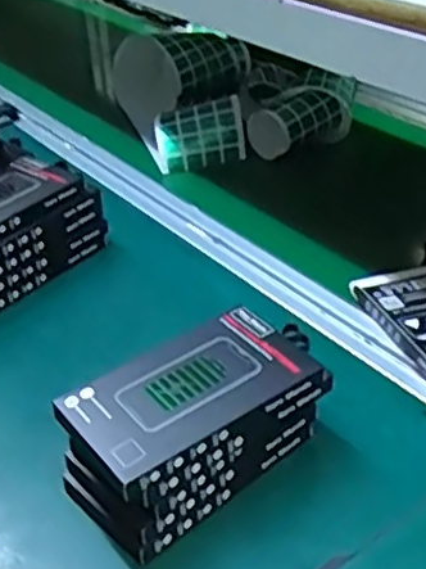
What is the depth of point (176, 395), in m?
0.440
